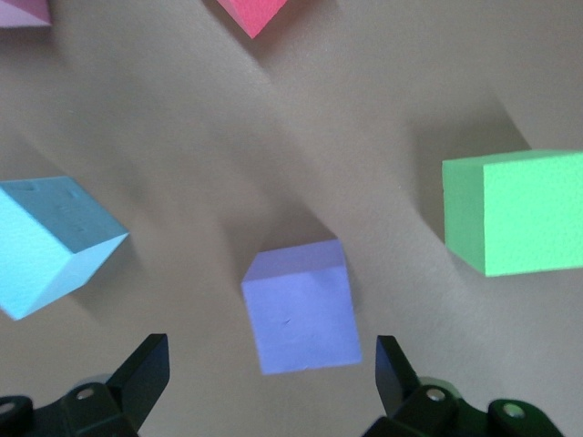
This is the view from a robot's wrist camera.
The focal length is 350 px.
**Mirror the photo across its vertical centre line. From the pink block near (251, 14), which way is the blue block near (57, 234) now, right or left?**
right

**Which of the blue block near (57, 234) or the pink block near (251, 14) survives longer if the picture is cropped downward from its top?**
the blue block

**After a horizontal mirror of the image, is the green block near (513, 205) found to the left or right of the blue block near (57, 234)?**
left

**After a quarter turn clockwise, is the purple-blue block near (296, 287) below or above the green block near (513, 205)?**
above

